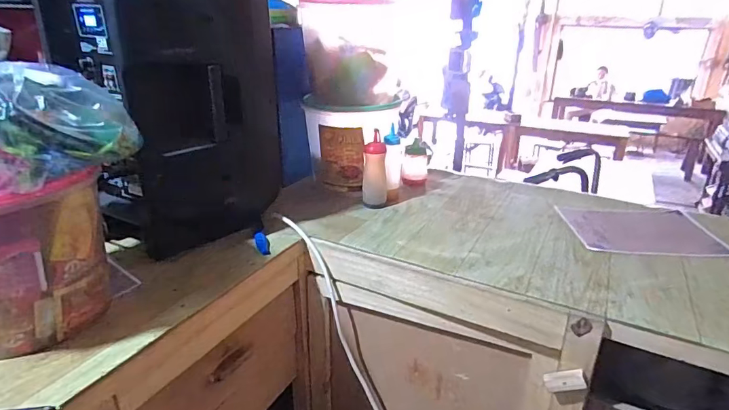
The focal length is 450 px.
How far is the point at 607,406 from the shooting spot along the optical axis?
81.5 centimetres

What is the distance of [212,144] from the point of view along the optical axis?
0.84 metres

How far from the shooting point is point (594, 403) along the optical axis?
83.0 centimetres

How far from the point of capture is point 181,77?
0.76 meters

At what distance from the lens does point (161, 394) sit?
0.69m

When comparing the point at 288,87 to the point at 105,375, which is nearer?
the point at 105,375

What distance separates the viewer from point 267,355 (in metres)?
0.95

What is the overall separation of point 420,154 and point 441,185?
107mm

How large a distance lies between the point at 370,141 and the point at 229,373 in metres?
0.60

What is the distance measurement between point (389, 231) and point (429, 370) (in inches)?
12.09

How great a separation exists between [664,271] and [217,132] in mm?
882

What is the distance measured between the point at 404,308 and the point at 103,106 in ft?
2.08

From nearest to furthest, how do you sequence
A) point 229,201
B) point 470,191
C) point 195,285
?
1. point 195,285
2. point 229,201
3. point 470,191

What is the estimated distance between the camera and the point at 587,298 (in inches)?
30.10

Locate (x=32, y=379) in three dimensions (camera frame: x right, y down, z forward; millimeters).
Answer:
(-434, 229, 584)

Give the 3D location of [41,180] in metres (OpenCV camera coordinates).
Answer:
(-0.398, -0.030, 0.551)

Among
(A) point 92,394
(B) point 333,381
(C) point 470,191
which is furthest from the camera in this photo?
(C) point 470,191

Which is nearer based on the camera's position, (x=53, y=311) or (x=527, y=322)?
(x=53, y=311)

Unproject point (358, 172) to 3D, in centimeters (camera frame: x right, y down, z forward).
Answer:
(-1.4, -8.1, 110.4)

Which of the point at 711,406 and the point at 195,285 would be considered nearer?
the point at 195,285

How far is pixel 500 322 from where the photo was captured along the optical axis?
31.64 inches

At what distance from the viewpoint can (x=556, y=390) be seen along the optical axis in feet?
2.51

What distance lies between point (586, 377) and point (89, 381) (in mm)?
748
